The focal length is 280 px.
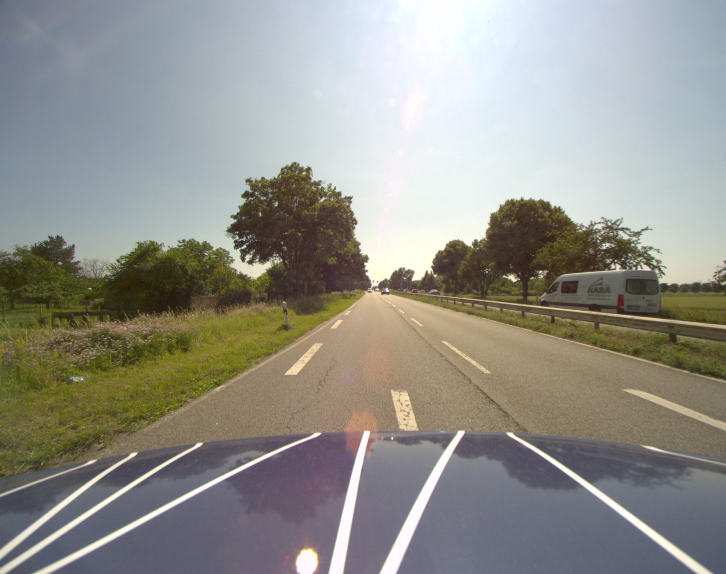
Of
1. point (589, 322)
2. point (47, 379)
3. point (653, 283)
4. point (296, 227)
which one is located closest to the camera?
point (47, 379)

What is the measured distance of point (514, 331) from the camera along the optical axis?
402 inches

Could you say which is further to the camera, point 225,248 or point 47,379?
point 225,248

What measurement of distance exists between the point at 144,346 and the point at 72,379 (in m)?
1.20

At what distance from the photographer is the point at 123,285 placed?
1735cm

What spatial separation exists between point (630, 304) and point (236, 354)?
54.9ft

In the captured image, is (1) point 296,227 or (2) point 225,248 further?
(2) point 225,248

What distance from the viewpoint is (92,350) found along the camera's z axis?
5.89 meters

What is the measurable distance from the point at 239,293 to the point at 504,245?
106 ft

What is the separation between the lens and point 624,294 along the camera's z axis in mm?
13175

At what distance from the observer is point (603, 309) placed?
14.2 m

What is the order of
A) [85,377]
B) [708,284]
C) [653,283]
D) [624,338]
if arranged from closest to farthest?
[85,377] → [624,338] → [653,283] → [708,284]

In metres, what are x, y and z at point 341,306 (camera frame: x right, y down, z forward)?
(-1.91, 1.73, 24.41)

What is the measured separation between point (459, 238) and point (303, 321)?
69.9 metres

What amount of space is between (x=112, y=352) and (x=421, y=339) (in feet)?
24.9

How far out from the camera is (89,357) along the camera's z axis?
5581mm

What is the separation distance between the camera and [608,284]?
14166 mm

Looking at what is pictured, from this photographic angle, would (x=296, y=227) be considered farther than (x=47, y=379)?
Yes

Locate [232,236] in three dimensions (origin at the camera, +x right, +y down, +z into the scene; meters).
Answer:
(-10.48, -4.02, 22.62)

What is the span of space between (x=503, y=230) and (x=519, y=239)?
506 cm

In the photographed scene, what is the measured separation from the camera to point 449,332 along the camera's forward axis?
10125 millimetres

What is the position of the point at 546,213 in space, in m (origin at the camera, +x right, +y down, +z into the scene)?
(24.96, -10.01, 37.77)

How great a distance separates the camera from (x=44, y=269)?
3409 centimetres
